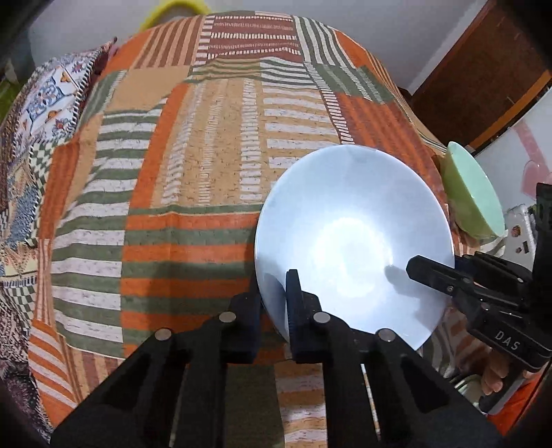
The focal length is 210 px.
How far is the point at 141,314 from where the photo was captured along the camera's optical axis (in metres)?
0.115

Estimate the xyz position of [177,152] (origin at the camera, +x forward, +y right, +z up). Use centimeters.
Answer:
(16.9, -8.9, 6.4)

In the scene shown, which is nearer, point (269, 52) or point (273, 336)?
point (273, 336)

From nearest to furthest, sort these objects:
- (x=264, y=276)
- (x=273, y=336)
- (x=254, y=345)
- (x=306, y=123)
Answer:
(x=254, y=345), (x=264, y=276), (x=273, y=336), (x=306, y=123)

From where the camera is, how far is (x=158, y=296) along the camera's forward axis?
12.3 centimetres

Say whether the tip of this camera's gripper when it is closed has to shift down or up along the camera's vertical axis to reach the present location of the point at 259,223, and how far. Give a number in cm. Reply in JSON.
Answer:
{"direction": "up", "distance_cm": 3.5}

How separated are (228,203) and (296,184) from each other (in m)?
0.055

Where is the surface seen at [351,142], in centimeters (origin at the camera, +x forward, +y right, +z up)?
(20.3, 7.9, 8.6)

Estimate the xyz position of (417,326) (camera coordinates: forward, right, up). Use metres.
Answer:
(0.111, 0.098, -0.072)

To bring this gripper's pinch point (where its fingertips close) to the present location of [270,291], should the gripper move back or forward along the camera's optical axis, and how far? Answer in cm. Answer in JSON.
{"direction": "back", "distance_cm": 2.6}

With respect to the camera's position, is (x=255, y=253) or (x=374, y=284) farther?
(x=374, y=284)

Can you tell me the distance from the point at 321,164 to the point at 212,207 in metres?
0.084

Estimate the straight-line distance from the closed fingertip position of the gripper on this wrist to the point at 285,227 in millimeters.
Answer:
33

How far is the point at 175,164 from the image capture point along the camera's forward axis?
164 mm

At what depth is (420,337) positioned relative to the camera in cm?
10.2

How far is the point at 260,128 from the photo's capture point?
0.192 meters

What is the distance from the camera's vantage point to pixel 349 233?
0.524 ft

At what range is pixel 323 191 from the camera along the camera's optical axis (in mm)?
148

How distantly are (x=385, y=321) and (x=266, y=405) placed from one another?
0.344ft

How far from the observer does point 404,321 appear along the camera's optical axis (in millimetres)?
121

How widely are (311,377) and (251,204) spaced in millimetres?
135

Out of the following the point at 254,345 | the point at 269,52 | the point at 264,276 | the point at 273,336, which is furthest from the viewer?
the point at 269,52

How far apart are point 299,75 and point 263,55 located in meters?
0.087

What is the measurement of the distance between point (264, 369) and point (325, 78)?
36.9 centimetres

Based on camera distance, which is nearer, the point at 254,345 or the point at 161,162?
the point at 254,345

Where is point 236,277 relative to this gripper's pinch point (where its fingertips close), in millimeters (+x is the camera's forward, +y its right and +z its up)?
(8, -27, -2)

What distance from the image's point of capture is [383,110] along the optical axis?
0.250 m
